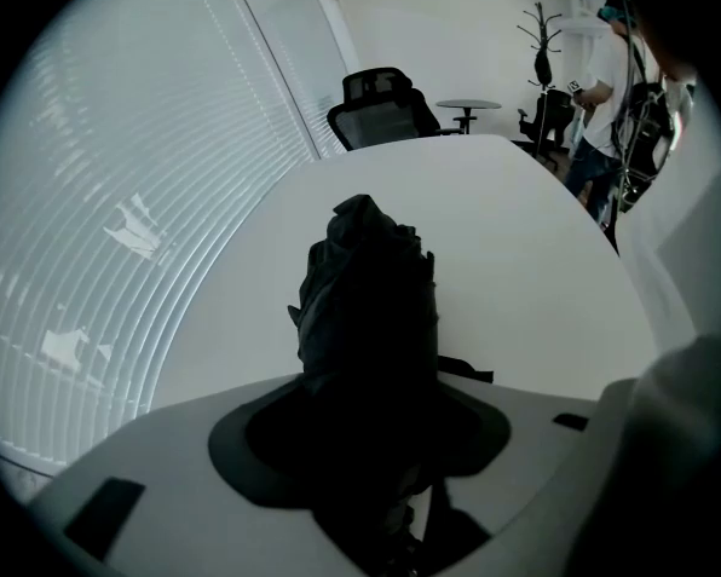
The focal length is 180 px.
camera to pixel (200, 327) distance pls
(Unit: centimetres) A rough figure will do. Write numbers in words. Twenty-five centimetres.
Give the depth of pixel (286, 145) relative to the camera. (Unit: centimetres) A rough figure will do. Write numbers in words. Fifty-one centimetres.
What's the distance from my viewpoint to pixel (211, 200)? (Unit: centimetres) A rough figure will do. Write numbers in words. Thirty-one centimetres.
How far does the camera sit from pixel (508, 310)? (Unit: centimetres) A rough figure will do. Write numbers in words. Thirteen centimetres.
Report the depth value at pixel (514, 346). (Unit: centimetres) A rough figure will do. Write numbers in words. Twelve centimetres.
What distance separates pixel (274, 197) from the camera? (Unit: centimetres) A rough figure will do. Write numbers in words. Forty-one centimetres.
